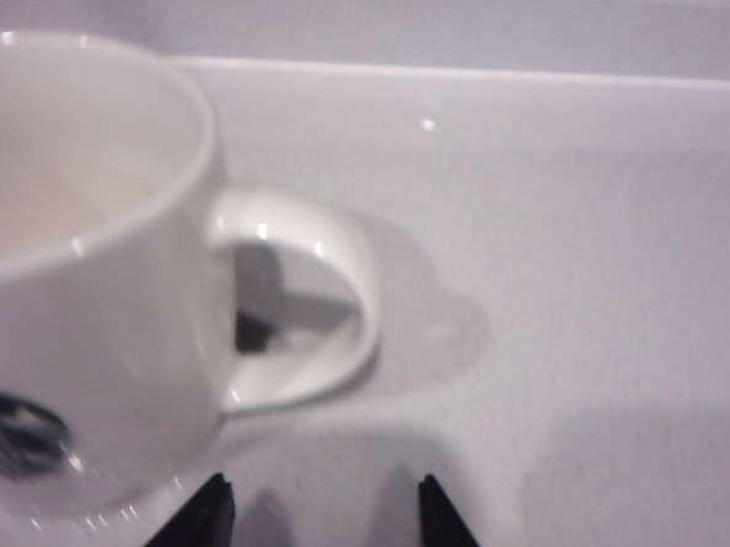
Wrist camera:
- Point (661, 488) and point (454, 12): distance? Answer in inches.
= 10.7
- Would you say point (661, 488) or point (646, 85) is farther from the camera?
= point (646, 85)
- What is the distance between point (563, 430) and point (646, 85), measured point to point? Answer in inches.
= 11.2
